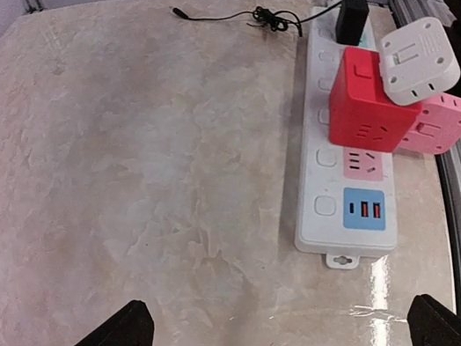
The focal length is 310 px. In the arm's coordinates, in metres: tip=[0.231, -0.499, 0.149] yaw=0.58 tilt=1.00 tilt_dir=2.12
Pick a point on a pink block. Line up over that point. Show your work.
Pink block: at (443, 120)
Going straight down, the gripper lands at: (274, 326)
Offset right in the image ≈ 0.139 m
Offset up in the image ≈ 0.140 m
Image right, in the arm's axes = (cos(yaw), sin(yaw)) = (cos(0.58), sin(0.58)) = (0.836, 0.548)
Image up, in the arm's axes = (-sin(yaw), cos(yaw)) = (-0.548, 0.836)
Move = offset right * image right + offset up * image up = 0.139 * (0.836, 0.548) + 0.140 * (-0.548, 0.836) = (0.039, 0.193) m
Goal = tip + move = (0.231, -0.499) + (0.039, 0.193) = (0.270, -0.306) m
Distance to move = sqrt(0.039^2 + 0.193^2) = 0.197 m
Already lined up (within 0.02 m)? 0.197 >= 0.02, so no
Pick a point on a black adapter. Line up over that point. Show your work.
Black adapter: at (354, 13)
Going straight down, the gripper lands at: (274, 326)
Offset right in the image ≈ 0.087 m
Offset up in the image ≈ 0.278 m
Image right, in the arm's axes = (cos(yaw), sin(yaw)) = (cos(0.58), sin(0.58)) = (0.836, 0.548)
Image up, in the arm's axes = (-sin(yaw), cos(yaw)) = (-0.548, 0.836)
Move = offset right * image right + offset up * image up = 0.087 * (0.836, 0.548) + 0.278 * (-0.548, 0.836) = (-0.080, 0.280) m
Goal = tip + move = (0.231, -0.499) + (-0.080, 0.280) = (0.151, -0.219) m
Distance to move = sqrt((-0.080)^2 + 0.280^2) = 0.291 m
Already lined up (within 0.02 m)? 0.291 >= 0.02, so no
